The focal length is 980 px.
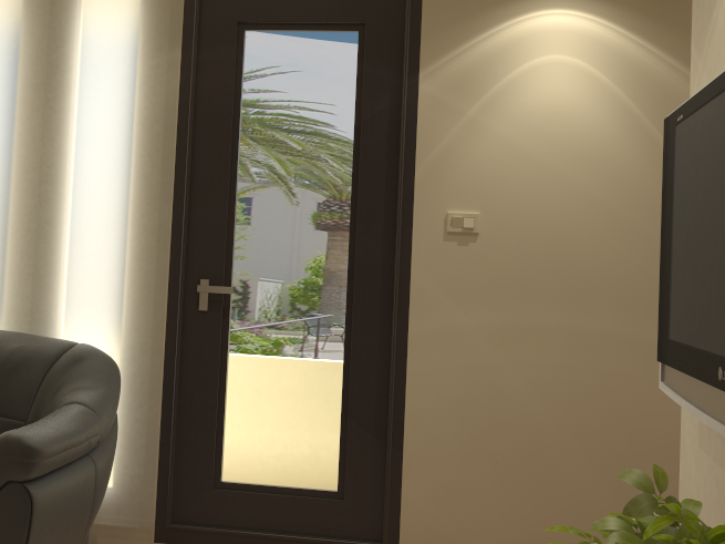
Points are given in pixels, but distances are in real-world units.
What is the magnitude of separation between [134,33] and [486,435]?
7.26ft

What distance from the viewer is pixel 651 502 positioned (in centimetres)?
139

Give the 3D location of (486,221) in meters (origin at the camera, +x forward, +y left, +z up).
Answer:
(3.95, -0.49, 0.21)

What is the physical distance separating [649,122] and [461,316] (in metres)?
1.06

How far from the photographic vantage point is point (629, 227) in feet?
12.8

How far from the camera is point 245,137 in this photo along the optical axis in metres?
4.12

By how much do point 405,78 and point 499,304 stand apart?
0.99 m

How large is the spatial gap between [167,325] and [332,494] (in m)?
0.97

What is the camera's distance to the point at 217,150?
4.09 metres

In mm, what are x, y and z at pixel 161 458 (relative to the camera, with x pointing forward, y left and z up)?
(4094, 838, -771)

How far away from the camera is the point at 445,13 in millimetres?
3970

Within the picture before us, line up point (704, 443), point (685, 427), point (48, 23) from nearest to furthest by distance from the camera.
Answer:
point (704, 443) < point (685, 427) < point (48, 23)

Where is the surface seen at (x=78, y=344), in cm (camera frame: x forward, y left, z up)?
(392, 115, -29)

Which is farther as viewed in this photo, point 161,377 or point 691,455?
point 161,377

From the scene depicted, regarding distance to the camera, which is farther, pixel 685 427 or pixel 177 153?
pixel 177 153

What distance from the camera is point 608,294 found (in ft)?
12.8

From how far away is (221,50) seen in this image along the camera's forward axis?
4094 millimetres

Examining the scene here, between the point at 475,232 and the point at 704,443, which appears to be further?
the point at 475,232

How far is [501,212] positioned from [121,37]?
5.79 ft

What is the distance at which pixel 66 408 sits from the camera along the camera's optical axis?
354 centimetres

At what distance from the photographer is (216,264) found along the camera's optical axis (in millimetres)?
4095

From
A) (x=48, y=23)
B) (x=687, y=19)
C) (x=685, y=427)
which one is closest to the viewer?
(x=685, y=427)

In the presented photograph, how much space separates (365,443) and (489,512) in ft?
1.81
